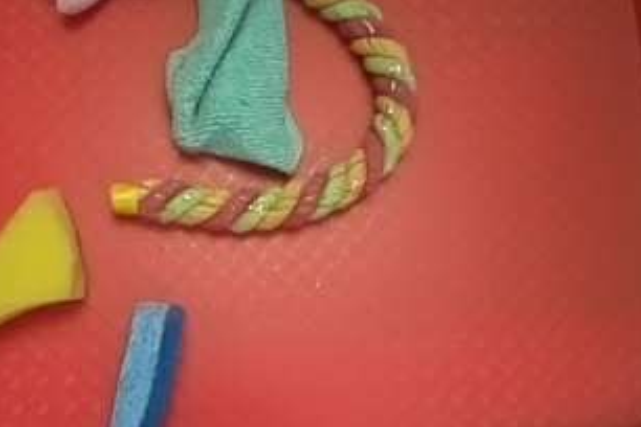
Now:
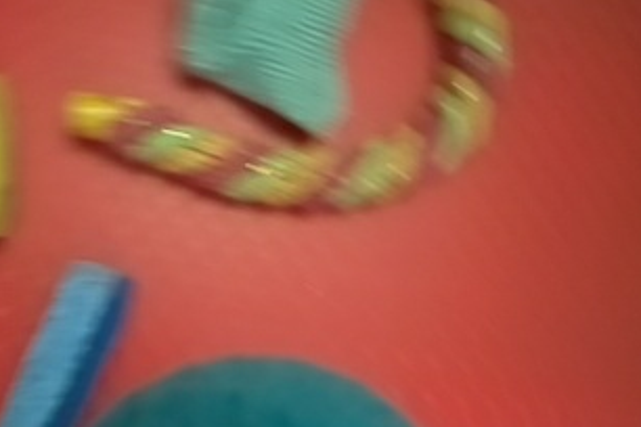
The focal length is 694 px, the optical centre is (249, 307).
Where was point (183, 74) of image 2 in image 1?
[182, 153]
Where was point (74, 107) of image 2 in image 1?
[112, 196]
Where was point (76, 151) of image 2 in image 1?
[121, 226]
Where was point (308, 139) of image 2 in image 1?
[284, 176]
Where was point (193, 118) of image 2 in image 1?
[198, 182]
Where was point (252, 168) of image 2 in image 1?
[249, 207]
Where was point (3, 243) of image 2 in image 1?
[85, 302]
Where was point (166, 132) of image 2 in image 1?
[182, 197]
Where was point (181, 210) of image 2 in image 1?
[203, 248]
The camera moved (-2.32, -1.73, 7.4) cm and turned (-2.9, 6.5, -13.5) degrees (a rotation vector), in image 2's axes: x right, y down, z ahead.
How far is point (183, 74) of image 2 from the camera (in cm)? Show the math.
In image 1: (182, 153)
Lens distortion: small
Corrected for the turn = (182, 153) rotated by (2.9, -6.5, 13.5) degrees = (144, 92)
Disparity in x = 144 - 183 = -39 px
Pixels from centre = 144 - 249 = -105 px
Depth = (focal length × move right - pixels from centre × move ahead) / disparity = (694 × (-2.32) - (-105) × 7.4) / (-39) = (-1610.08 - (-777)) / (-39) = -833.08 / (-39) = 21.4 cm
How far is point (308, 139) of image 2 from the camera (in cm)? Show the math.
In image 1: (284, 176)
Lens distortion: small
Corrected for the turn = (284, 176) rotated by (2.9, -6.5, 13.5) degrees = (240, 142)
Disparity in x = 240 - 308 = -68 px
Pixels from centre = 240 - 249 = -9 px
Depth = (focal length × move right - pixels from centre × move ahead) / disparity = (694 × (-2.32) - (-9) × 7.4) / (-68) = (-1610.08 - (-66.6)) / (-68) = -1543.48 / (-68) = 22.7 cm
